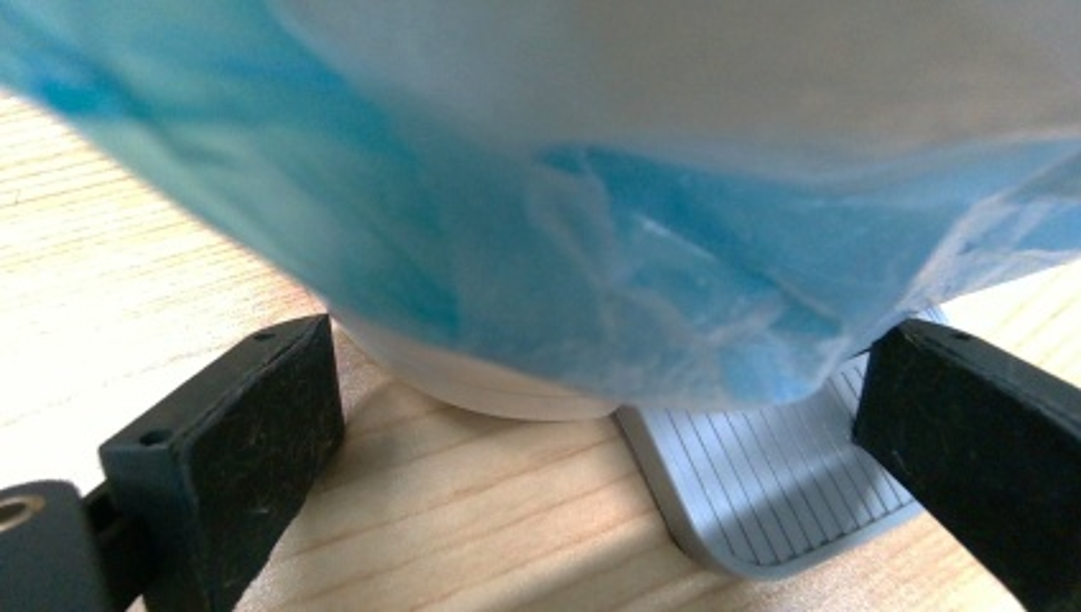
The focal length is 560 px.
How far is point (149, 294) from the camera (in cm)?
10.8
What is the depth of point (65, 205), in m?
0.116
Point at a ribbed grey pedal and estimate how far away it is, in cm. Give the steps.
Pixel: (776, 495)
Opposite edges: (661, 508), (850, 439)
Size in the image = √((850 - 661)² + (508 - 439)²) = 201 px
Physical size ≈ 3.3 cm
Distance from the camera = focal length × physical size / size in the image = 560 × 3.3 / 201 = 9.2 cm
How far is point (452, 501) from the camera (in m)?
0.095
